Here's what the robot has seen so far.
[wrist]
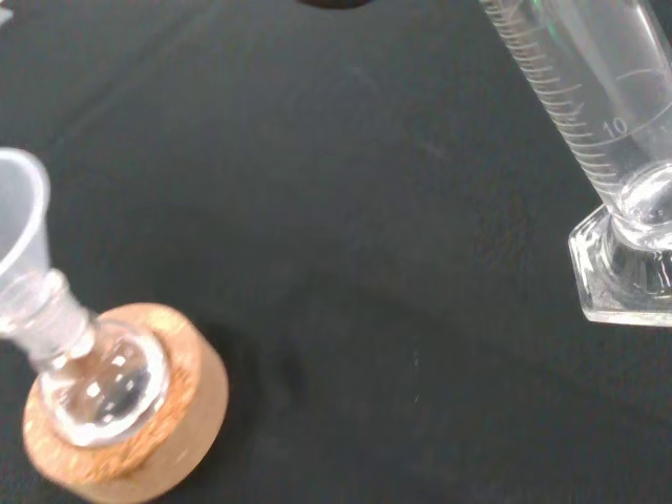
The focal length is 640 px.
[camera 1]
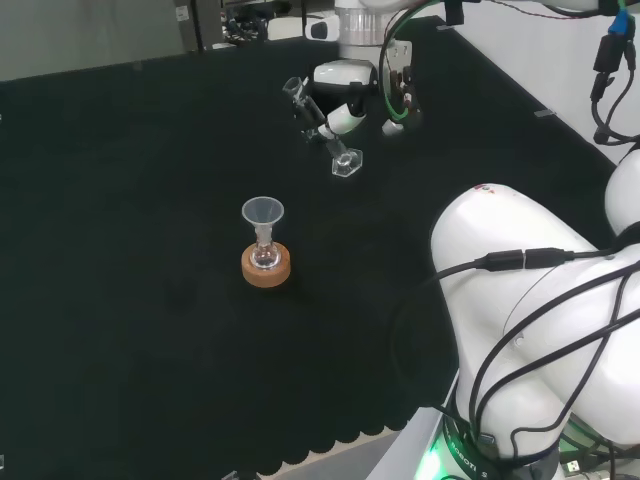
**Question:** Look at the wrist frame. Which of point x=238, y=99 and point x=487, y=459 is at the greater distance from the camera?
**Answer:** point x=238, y=99

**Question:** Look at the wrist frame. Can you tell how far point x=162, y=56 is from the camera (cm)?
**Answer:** 47.5

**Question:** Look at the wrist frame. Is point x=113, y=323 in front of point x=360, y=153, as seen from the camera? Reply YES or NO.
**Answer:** YES

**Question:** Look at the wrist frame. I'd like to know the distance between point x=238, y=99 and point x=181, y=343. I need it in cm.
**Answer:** 20.2

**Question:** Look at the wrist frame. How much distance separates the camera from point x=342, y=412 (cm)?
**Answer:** 26.7

